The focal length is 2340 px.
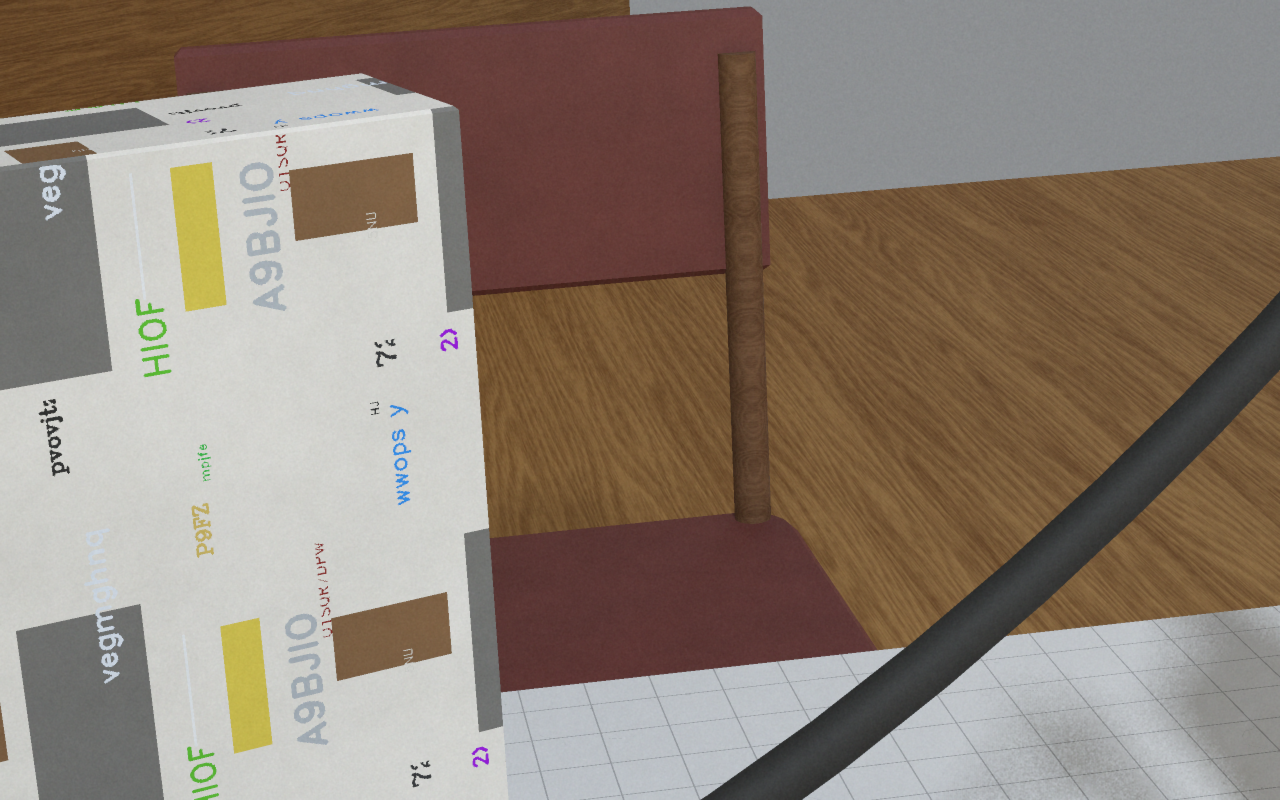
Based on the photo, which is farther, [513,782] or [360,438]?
[513,782]

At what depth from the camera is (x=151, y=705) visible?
47.8 centimetres

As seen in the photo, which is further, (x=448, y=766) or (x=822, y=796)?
(x=822, y=796)

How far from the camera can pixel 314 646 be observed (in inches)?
19.34

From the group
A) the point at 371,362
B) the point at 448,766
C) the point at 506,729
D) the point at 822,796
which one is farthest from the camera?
the point at 506,729

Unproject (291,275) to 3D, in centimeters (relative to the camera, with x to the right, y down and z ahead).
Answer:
(-7.0, -2.5, 46.8)

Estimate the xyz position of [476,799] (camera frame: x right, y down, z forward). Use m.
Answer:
(-0.036, 0.088, 0.519)

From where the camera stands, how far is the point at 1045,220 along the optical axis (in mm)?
4672

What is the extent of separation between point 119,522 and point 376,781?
85mm

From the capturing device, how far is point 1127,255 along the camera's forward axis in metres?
4.373

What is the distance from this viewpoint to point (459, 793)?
0.516m

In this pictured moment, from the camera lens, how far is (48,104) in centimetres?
445.2

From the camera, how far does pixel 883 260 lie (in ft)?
14.522

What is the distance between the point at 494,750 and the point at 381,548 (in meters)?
0.057

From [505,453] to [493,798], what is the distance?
292.1cm

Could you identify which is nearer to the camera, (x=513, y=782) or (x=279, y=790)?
(x=279, y=790)

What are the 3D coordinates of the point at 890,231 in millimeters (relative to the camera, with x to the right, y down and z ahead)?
(497, -334, 4647)

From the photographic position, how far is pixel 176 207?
0.454 meters

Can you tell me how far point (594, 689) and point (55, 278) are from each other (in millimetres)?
477

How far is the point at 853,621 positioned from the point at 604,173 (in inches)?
14.80

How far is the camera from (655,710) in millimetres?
874

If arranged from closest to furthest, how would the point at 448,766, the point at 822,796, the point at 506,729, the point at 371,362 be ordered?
the point at 371,362, the point at 448,766, the point at 822,796, the point at 506,729
